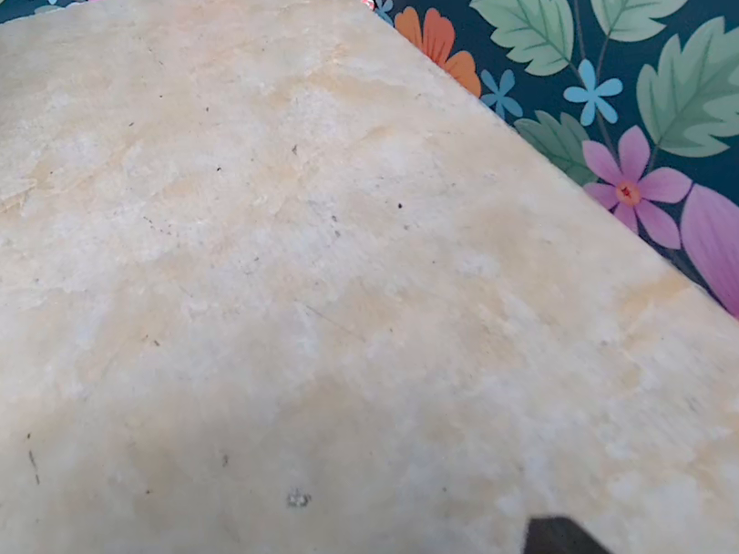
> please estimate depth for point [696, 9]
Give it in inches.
11.4
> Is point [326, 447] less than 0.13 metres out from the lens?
Nope
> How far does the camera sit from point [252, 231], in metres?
0.270
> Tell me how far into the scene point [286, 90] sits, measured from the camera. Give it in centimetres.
34.5
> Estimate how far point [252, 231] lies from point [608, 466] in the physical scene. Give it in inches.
5.9
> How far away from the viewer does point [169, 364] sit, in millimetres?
222
